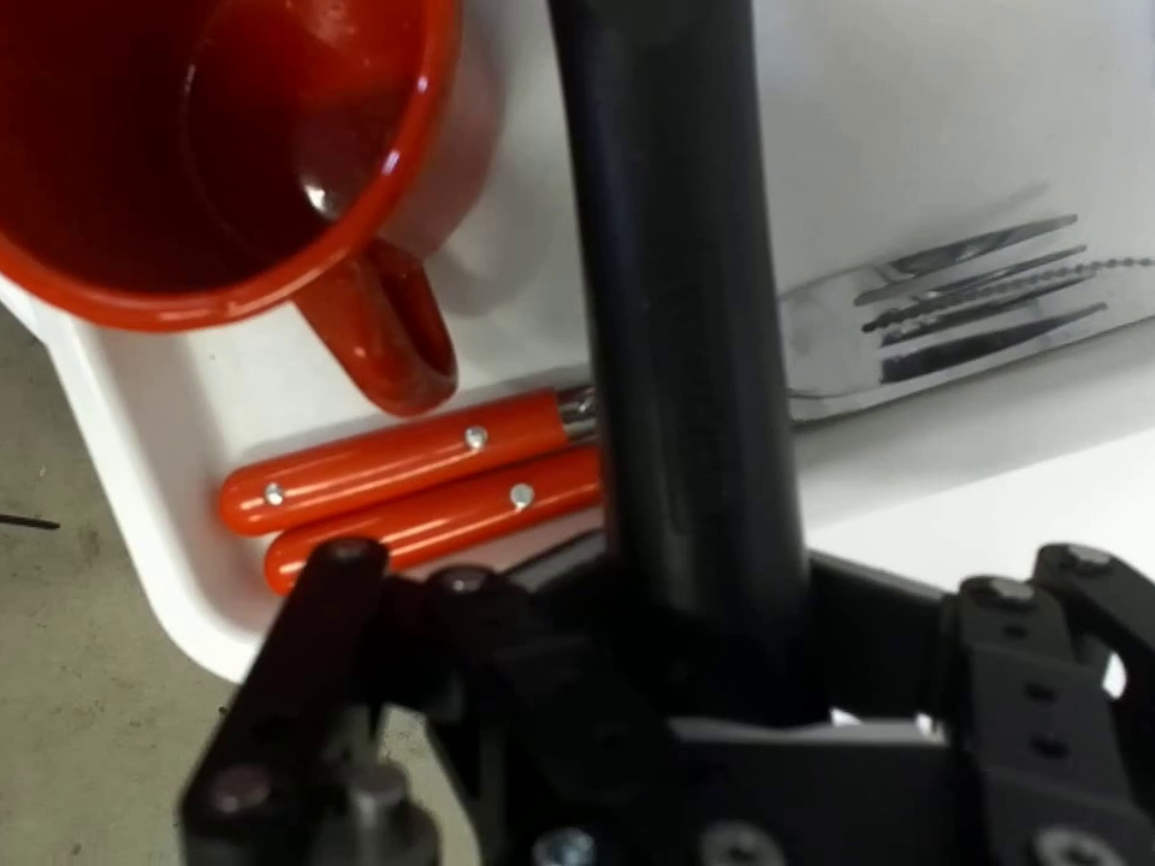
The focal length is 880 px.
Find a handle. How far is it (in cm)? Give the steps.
Location: (354, 473)
Endpoints: (220, 510), (562, 418)
Apparent size = √((562 - 220)² + (510 - 418)²) = 354 px
Physical size ≈ 8.6 cm
Distance from the camera = focal length · physical size / apparent size = 880 · 8.6 / 354 = 21.4 cm
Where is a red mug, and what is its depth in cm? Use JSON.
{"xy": [199, 160], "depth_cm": 21.2}
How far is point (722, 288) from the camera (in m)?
0.124
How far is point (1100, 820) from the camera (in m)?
0.075
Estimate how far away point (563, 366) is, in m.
0.211
